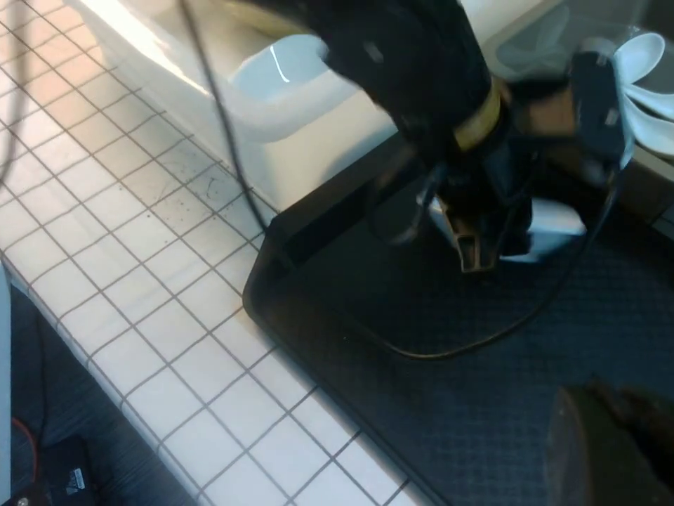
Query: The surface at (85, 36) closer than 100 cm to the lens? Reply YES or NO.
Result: YES
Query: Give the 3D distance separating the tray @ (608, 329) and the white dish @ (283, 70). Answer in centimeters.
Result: about 38.6 cm
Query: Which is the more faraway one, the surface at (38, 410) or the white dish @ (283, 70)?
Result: the surface at (38, 410)
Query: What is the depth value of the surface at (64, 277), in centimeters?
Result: about 55.7 cm
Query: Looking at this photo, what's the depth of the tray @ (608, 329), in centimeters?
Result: about 49.1 cm
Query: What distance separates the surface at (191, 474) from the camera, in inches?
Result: about 18.0 in
